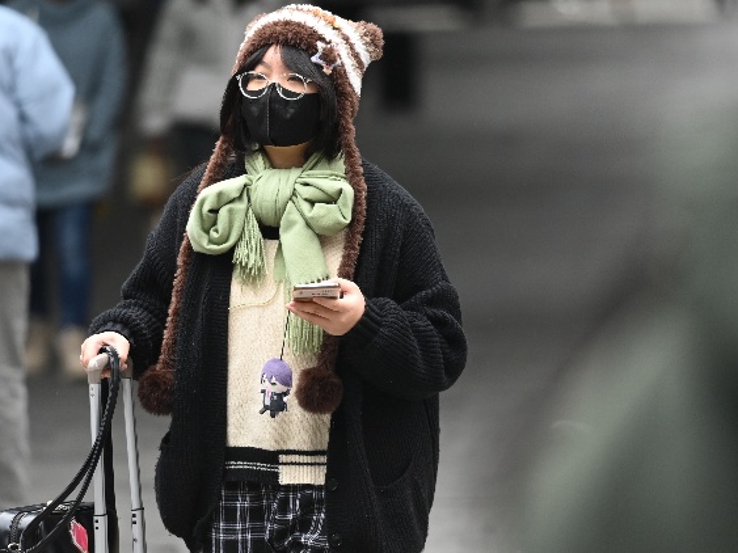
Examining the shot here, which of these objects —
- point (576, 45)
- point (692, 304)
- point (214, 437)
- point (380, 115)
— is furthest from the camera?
point (576, 45)

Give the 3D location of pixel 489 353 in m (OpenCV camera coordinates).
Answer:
(0.60, 0.38, 17.66)

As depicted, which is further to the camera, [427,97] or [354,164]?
[427,97]

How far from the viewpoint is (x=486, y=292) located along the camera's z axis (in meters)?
20.1

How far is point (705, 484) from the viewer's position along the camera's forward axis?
2.26m

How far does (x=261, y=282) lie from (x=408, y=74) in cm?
3232

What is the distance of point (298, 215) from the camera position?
21.2ft

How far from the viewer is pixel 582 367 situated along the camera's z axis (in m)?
2.57

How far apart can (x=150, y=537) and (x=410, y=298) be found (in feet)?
19.9

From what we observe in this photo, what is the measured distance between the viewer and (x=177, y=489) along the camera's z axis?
21.6ft

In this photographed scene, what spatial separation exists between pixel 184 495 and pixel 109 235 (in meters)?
17.8

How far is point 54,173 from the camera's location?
1622 cm

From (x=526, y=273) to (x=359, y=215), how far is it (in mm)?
14622

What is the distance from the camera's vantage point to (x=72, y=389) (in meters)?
16.9

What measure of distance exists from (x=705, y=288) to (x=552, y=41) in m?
46.6

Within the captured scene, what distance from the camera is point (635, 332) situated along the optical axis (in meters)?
2.37

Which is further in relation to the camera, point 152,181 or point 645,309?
point 152,181

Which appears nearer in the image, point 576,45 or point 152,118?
point 152,118

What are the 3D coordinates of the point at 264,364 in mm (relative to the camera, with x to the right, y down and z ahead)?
(-193, 162, 6487)

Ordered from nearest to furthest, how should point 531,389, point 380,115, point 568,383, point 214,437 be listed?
point 568,383, point 214,437, point 531,389, point 380,115

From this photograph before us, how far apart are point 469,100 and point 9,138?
28034 mm

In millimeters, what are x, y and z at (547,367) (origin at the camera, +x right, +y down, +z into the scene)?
(852, 436, 16901)

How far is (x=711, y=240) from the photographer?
2.23 meters
